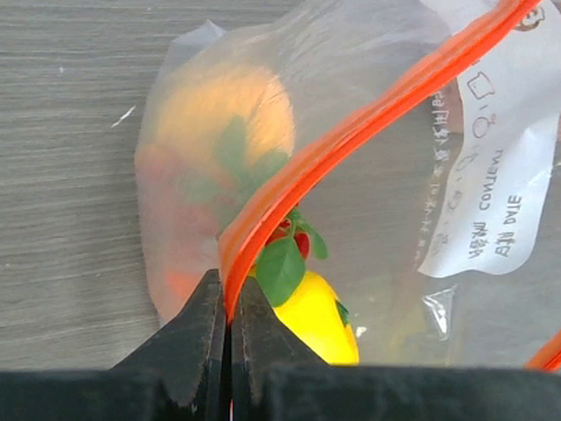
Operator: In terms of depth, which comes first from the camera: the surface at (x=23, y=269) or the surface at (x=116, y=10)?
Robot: the surface at (x=23, y=269)
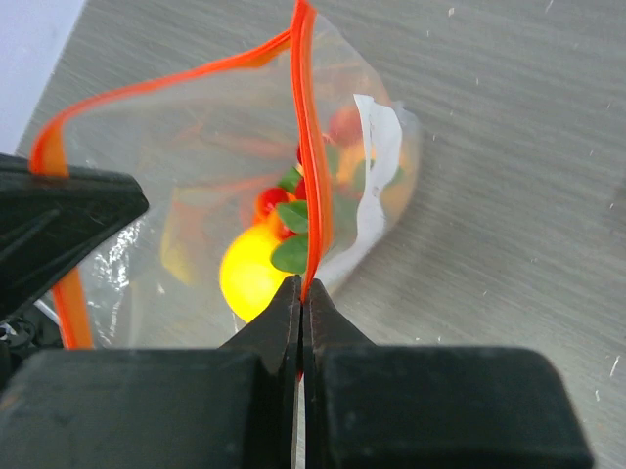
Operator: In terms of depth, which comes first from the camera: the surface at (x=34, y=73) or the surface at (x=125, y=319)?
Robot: the surface at (x=125, y=319)
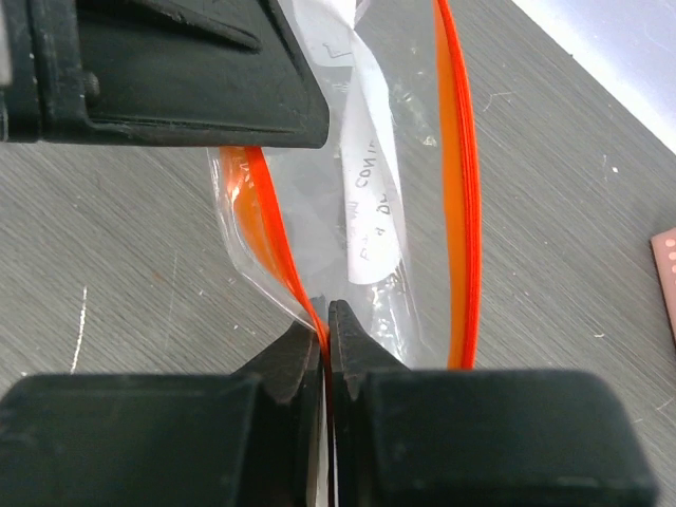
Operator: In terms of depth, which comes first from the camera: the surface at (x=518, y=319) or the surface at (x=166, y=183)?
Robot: the surface at (x=166, y=183)
